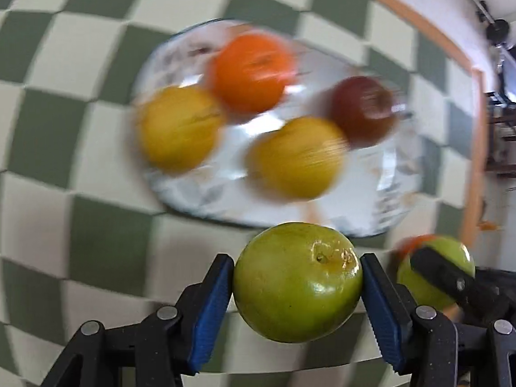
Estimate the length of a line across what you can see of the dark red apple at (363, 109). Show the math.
True size ≈ 5.7 cm
Endpoints: (342, 81), (385, 137)
Size in the image = √((385 − 342)² + (137 − 81)²) = 71 px
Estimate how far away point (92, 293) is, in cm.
17.1
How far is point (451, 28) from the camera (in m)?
1.499
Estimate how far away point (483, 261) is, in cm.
164.5
